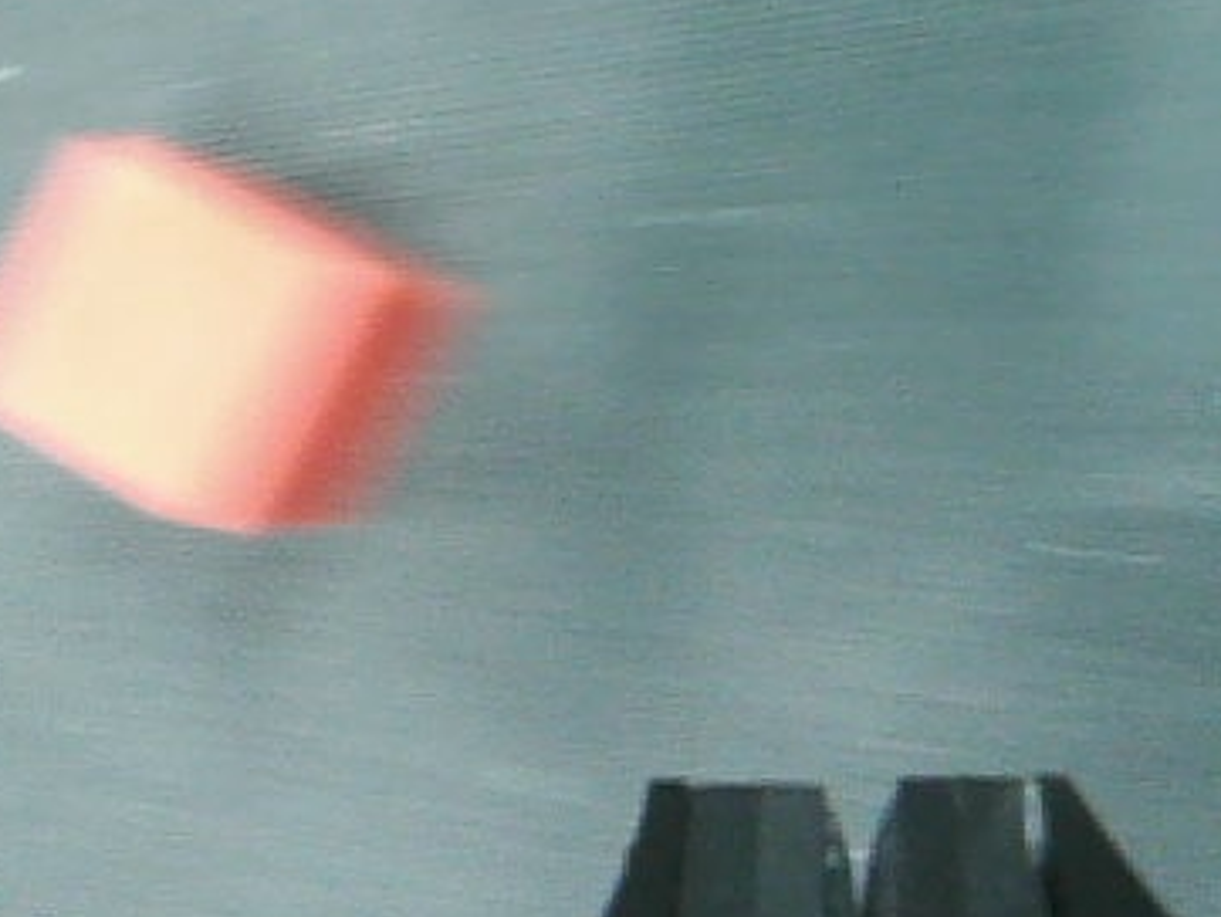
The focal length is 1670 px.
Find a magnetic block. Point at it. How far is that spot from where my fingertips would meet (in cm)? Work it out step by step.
Where the fingertips would meet: at (841, 860), depth ≈ 12.0 cm
Magnetic block: at (204, 340), depth ≈ 19.1 cm
Ahead = object depth - fingertip depth = 19.1 - 12.0 = 7.1 cm
Right of the fingertips ≈ -7.2 cm
Down from the fingertips ≈ -4.2 cm
Straight-line distance = sqrt(ahead^2 + right^2 + down^2) = sqrt(7.1^2 + (-7.2)^2 + (-4.2)^2) = 10.9 cm
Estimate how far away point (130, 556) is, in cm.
22.8
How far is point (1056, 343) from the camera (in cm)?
21.2
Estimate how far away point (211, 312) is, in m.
0.191
